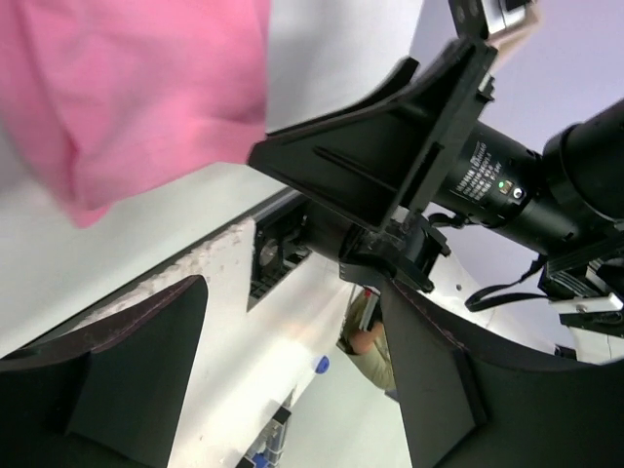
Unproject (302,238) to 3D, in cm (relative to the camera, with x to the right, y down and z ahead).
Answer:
(-0.6, -0.2, 42.8)

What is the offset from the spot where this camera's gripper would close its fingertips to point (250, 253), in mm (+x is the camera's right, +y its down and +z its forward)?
(-50, -5, 219)

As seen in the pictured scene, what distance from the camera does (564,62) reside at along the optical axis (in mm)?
504

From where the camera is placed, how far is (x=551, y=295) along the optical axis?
10.02 inches

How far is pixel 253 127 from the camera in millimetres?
249

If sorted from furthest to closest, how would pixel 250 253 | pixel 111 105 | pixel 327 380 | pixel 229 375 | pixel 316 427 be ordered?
pixel 327 380 → pixel 316 427 → pixel 229 375 → pixel 250 253 → pixel 111 105

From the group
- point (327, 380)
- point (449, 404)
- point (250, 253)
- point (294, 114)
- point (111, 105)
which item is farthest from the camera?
point (327, 380)

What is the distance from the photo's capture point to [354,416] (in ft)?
8.108

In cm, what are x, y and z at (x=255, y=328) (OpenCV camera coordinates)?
(-6.4, 10.7, 46.5)

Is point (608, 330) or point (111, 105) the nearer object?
point (111, 105)

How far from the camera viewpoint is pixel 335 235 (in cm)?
40.2

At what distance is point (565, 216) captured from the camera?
228 mm

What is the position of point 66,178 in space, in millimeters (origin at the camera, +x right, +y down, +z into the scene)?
(-110, -28, 172)

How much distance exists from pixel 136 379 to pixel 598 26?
0.633 metres

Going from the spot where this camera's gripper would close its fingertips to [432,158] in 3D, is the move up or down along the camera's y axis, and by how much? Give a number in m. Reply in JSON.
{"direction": "up", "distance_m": 0.059}

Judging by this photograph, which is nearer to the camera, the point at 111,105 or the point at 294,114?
the point at 111,105

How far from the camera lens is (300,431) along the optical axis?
237.9cm

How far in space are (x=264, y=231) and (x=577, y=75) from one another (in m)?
0.473

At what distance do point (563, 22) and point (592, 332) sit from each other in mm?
429

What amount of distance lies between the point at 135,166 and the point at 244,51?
0.090 metres

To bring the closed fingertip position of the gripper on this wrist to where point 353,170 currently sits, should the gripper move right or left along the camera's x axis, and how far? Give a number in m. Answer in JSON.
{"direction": "right", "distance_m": 0.029}

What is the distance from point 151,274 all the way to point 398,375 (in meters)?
0.198

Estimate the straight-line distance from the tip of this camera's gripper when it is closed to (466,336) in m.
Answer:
0.076

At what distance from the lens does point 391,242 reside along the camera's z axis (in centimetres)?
36.3

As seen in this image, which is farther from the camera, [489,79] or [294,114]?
[294,114]

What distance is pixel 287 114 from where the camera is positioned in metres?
0.325

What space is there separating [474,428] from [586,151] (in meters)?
0.186
